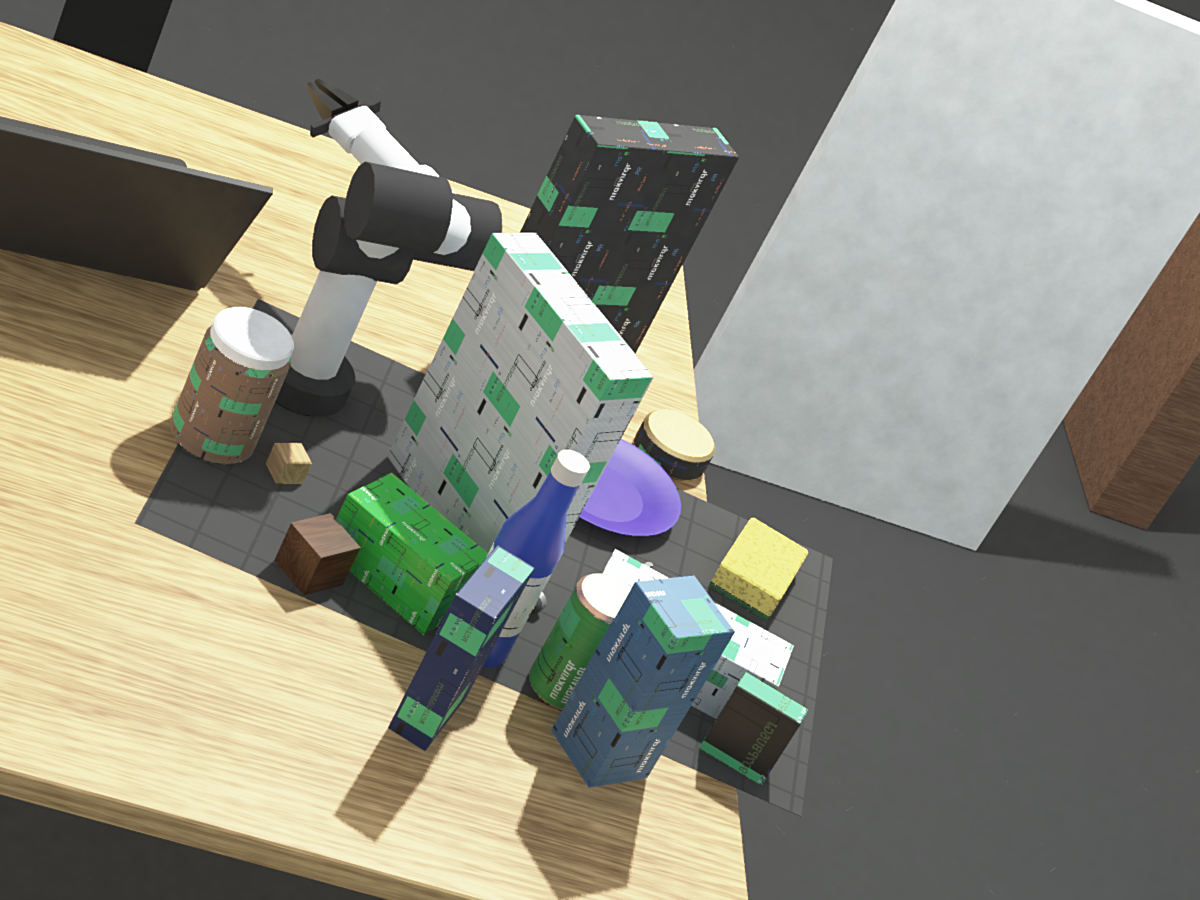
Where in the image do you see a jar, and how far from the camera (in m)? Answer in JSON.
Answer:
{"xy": [232, 386], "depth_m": 2.310}

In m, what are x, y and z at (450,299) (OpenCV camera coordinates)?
(-0.167, -0.168, 2.769)

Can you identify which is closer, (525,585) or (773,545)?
(525,585)

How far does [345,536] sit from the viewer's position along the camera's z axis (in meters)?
2.287

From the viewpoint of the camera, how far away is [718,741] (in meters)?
2.328

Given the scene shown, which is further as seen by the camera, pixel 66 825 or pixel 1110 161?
pixel 1110 161

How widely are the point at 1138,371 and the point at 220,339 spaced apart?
248.9 cm

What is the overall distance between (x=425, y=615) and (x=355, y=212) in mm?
386

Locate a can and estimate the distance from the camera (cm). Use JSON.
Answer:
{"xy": [676, 444], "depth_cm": 266.3}

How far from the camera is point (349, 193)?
2.360 meters

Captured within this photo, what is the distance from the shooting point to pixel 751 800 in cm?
342.5

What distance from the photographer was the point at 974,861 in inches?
138.71

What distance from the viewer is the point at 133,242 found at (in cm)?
248.7

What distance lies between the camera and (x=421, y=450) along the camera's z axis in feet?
8.028

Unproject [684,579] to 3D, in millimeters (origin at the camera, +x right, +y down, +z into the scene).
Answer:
(75, 115, 2199)

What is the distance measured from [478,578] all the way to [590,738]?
0.666 ft

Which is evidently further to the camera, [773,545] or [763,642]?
[773,545]

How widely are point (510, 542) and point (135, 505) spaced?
0.350 meters

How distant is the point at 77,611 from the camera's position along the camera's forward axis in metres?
2.137
